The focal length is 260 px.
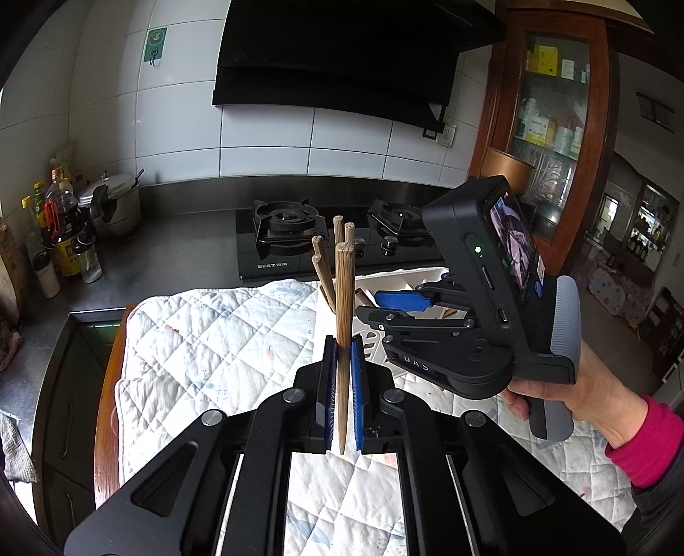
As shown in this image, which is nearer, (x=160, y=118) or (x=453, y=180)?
(x=160, y=118)

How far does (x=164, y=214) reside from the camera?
77.7 cm

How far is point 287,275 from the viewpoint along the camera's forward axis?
1.930ft

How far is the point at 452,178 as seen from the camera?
1.215m

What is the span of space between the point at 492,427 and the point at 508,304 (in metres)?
0.065

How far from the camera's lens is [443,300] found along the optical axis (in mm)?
212

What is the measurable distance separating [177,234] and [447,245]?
0.803 metres

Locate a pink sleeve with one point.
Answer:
[650,445]

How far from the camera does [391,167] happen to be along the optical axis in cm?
106.5

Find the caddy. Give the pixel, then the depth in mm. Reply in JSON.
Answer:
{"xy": [411, 278], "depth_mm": 352}

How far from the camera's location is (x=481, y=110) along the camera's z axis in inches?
40.46

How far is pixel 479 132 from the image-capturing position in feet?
3.575

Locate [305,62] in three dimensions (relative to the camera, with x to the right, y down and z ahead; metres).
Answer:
(-0.124, -0.682, 0.625)

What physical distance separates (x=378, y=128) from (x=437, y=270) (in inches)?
32.45

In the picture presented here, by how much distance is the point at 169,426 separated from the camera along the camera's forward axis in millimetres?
237

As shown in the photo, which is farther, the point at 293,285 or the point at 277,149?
the point at 277,149

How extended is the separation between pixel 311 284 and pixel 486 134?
1199 millimetres

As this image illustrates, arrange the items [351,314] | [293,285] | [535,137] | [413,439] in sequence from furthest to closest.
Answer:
1. [535,137]
2. [293,285]
3. [351,314]
4. [413,439]

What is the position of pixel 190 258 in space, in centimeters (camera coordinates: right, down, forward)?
(-39.0, -4.6, 58.6)
